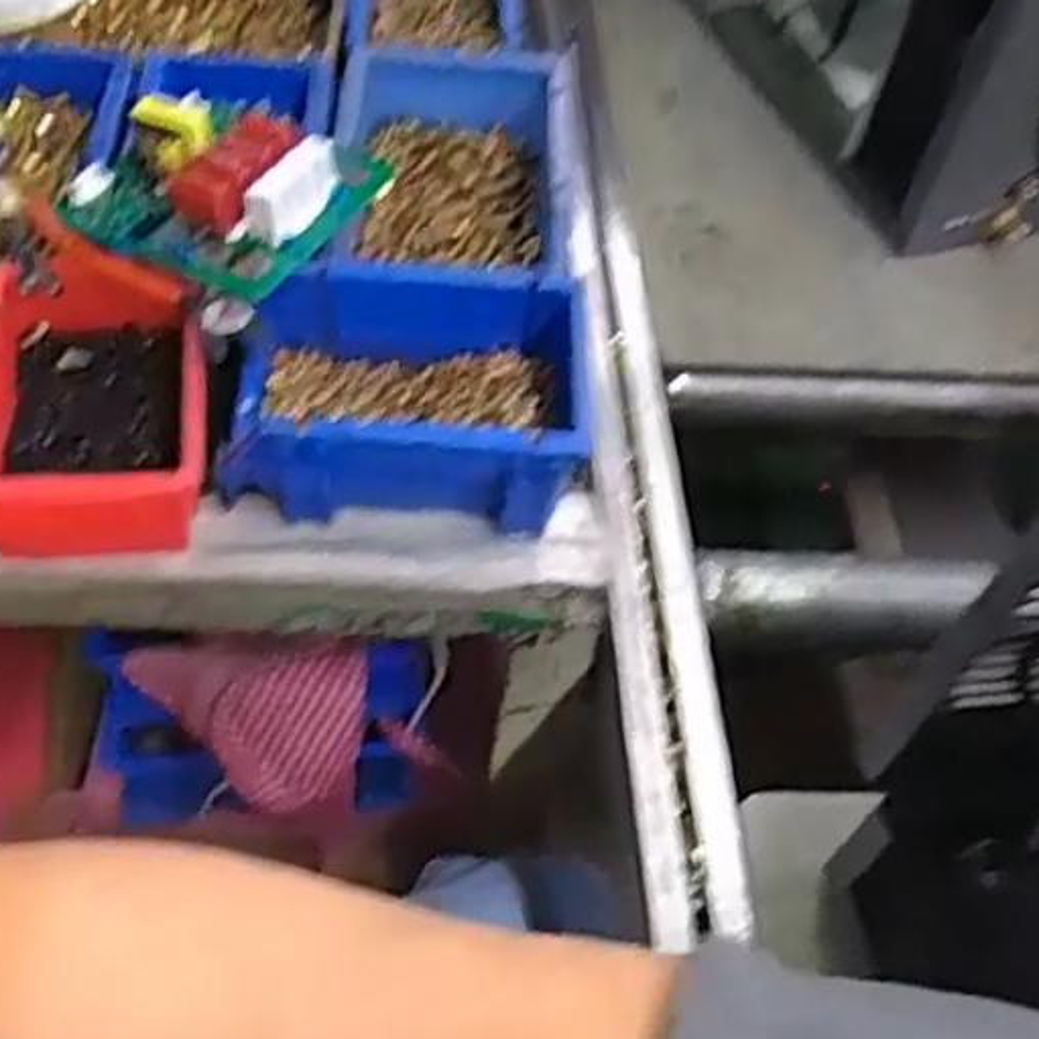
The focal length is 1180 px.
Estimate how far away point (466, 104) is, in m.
0.58
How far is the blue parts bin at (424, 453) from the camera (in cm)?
53.3
